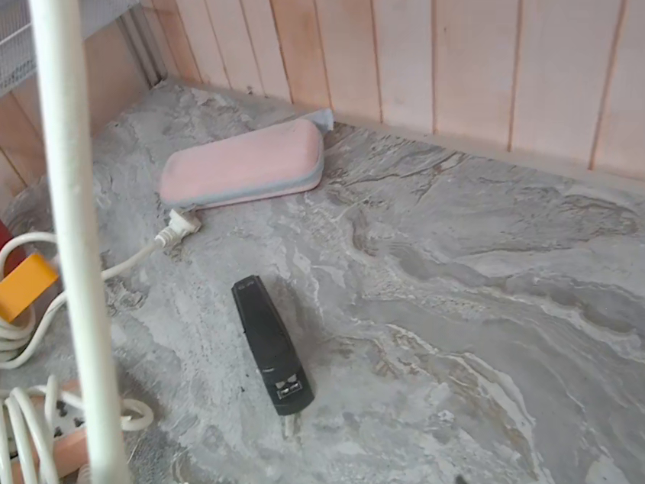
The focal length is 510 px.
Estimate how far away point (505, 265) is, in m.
0.387
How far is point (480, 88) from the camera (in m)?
0.482
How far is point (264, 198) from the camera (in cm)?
52.2
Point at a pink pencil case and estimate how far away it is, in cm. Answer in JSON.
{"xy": [263, 163], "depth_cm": 51.0}
